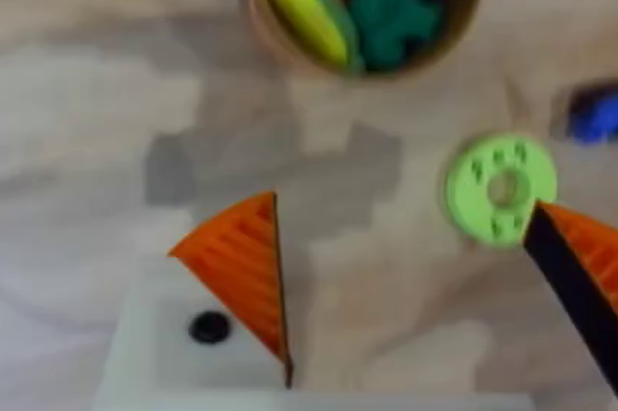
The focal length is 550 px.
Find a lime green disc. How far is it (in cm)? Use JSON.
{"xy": [501, 176], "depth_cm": 44.6}
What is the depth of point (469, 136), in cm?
43.9
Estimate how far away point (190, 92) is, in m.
0.393
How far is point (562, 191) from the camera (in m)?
0.462
